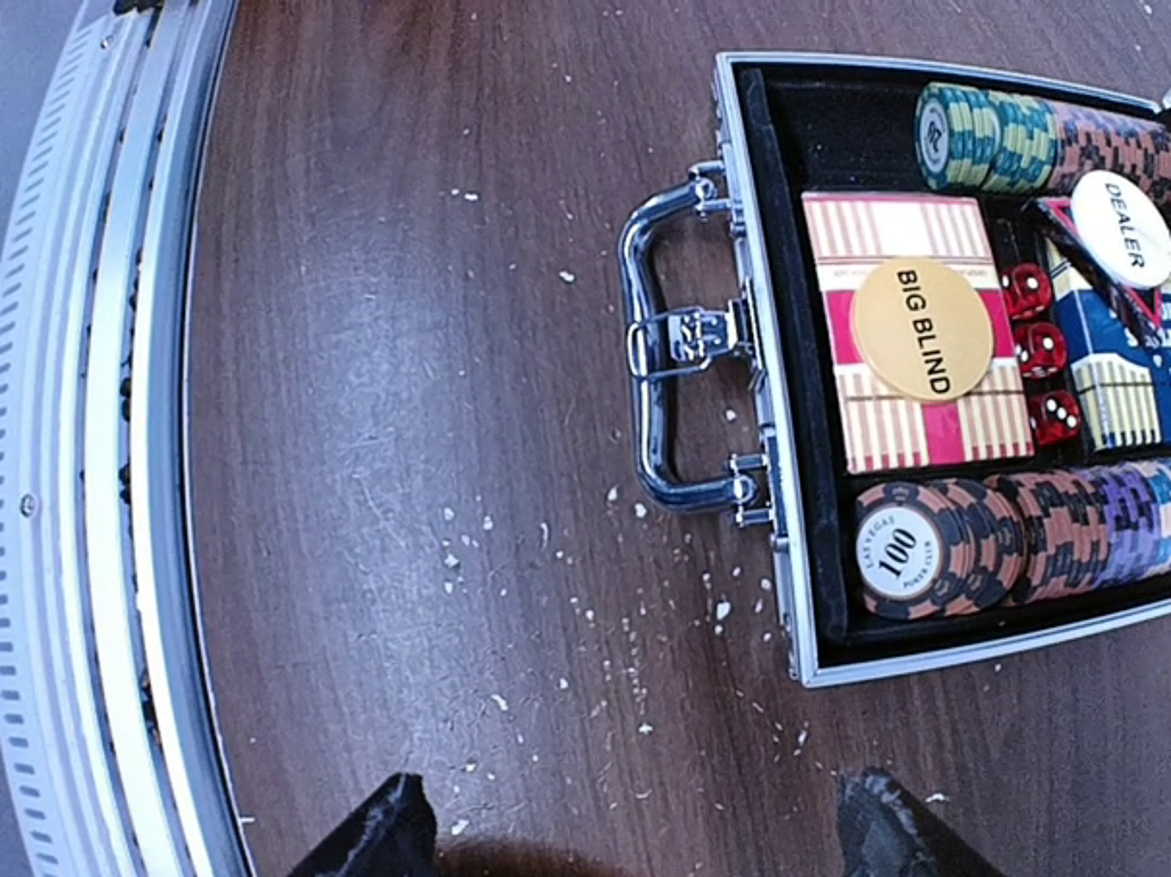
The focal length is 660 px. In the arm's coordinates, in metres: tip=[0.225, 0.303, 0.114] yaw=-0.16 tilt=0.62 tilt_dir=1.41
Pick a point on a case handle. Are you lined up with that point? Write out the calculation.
Case handle: at (731, 491)
Going straight down, the gripper lands at: (637, 704)
Error right in the image ≈ 0.026 m
Error up in the image ≈ 0.062 m
Image right, in the arm's axes = (cos(yaw), sin(yaw)) = (cos(-0.16), sin(-0.16)) = (0.987, -0.159)
Image up, in the arm's axes = (-sin(yaw), cos(yaw)) = (0.159, 0.987)
Move = error right · image right + error up · image up = 0.026 · (0.987, -0.159) + 0.062 · (0.159, 0.987) = (0.036, 0.057) m
Goal = tip + move = (0.225, 0.303) + (0.036, 0.057) = (0.261, 0.360) m
Length of the move = √(0.036² + 0.057²) = 0.067 m
Lined up (within 0.02 m)? 0.067 ≥ 0.02, so no
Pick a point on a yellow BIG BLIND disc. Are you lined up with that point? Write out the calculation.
Yellow BIG BLIND disc: at (920, 323)
Going straight down, the gripper lands at: (637, 704)
Error right in the image ≈ 0.087 m
Error up in the image ≈ 0.110 m
Image right, in the arm's axes = (cos(yaw), sin(yaw)) = (cos(-0.16), sin(-0.16)) = (0.987, -0.159)
Image up, in the arm's axes = (-sin(yaw), cos(yaw)) = (0.159, 0.987)
Move = error right · image right + error up · image up = 0.087 · (0.987, -0.159) + 0.110 · (0.159, 0.987) = (0.103, 0.095) m
Goal = tip + move = (0.225, 0.303) + (0.103, 0.095) = (0.328, 0.398) m
Length of the move = √(0.103² + 0.095²) = 0.140 m
Lined up (within 0.02 m)? 0.140 ≥ 0.02, so no
